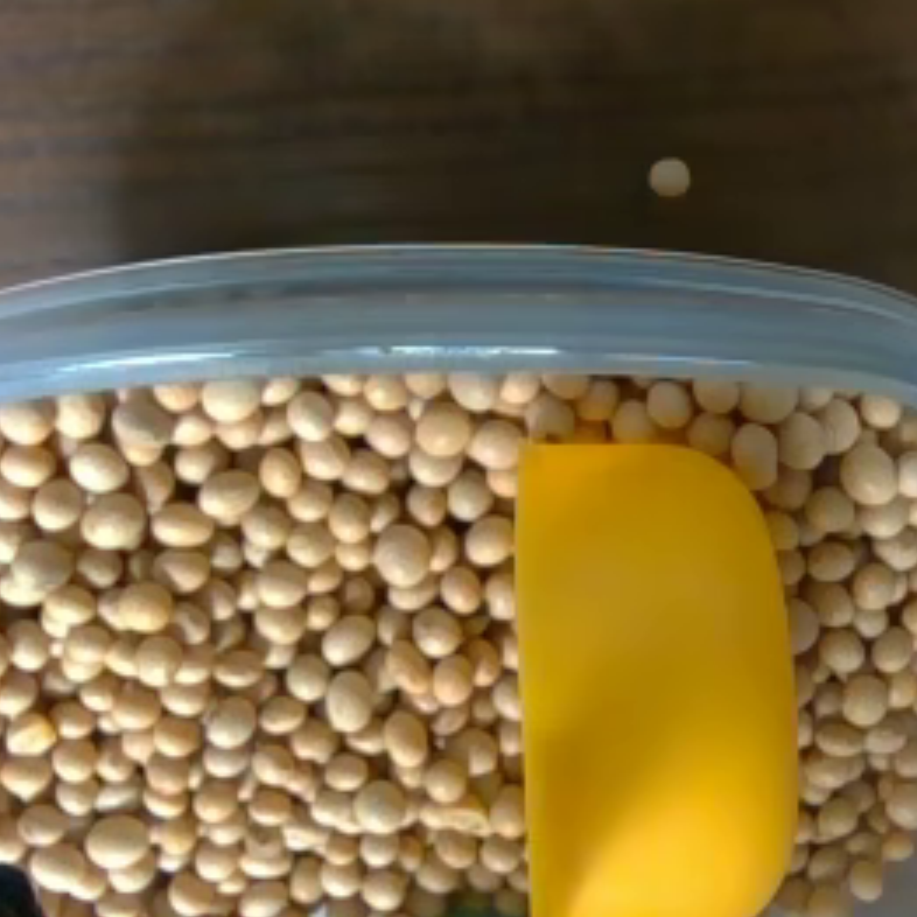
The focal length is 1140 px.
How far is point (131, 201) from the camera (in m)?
0.18
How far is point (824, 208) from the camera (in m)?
0.18
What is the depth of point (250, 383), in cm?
13.1
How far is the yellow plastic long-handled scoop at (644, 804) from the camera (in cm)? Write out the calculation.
Actual span ~ 3.4 cm
Opposite edges: (525, 809), (797, 798)
Span in the image = sqrt((797 - 525)**2 + (809 - 798)**2) = 272 px
Depth = focal length * actual span / span in the image = 1140 * 3.4 / 272 = 14.2 cm
